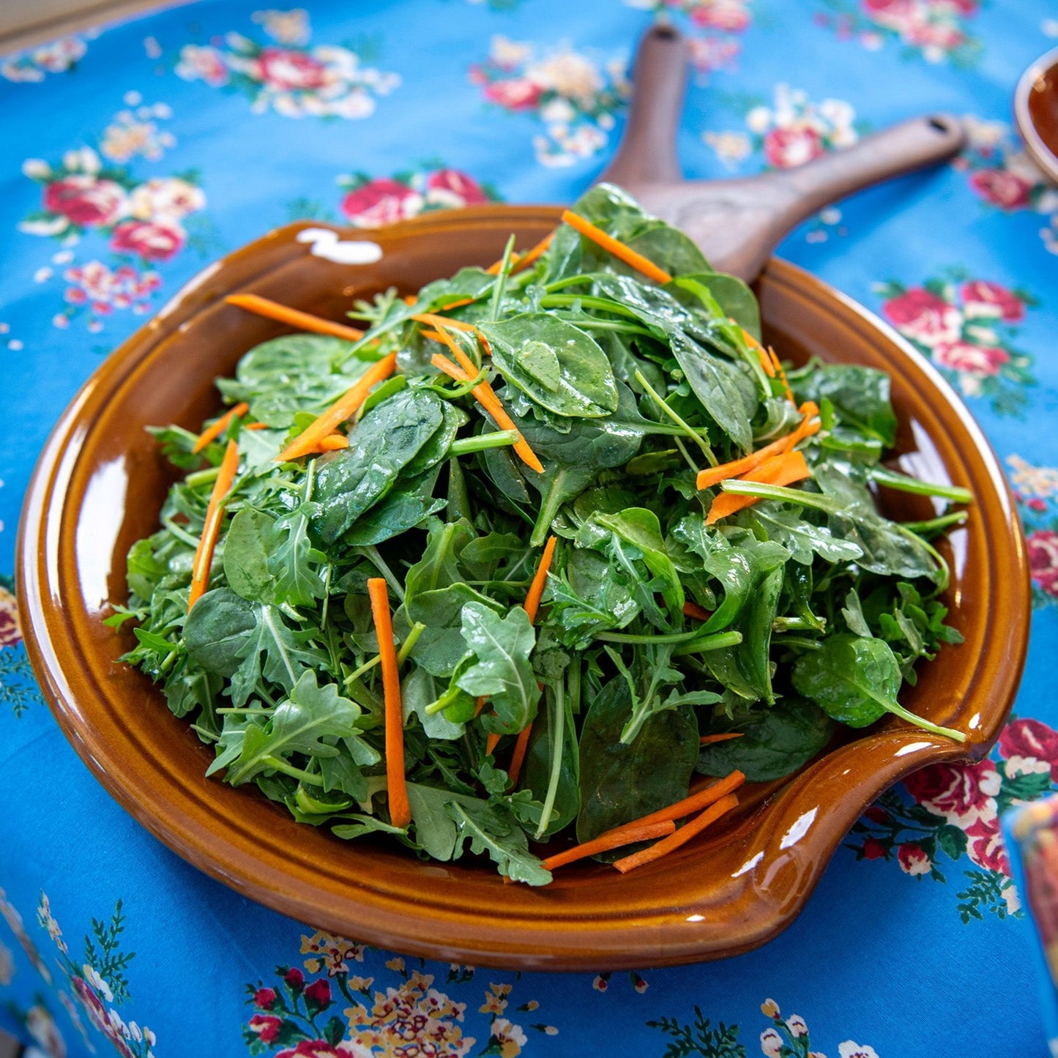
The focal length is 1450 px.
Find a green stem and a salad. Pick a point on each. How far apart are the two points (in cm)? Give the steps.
Green stem: at (556, 758), depth ≈ 42.3 cm
Salad: at (539, 560), depth ≈ 43.4 cm
Offset across the image ≈ 5.8 cm
Depth offset = 43.4 − 42.3 = 1.1 cm
Straight-line distance = √(offset across the image² + depth offset²) = √(5.8² + 1.1²) = 5.9 cm
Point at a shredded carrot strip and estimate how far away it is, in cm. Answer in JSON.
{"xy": [390, 703], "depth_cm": 41.9}
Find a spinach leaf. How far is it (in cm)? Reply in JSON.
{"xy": [632, 764], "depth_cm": 43.3}
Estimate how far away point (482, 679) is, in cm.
40.1
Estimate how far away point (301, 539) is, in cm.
42.4
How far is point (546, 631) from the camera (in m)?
0.424
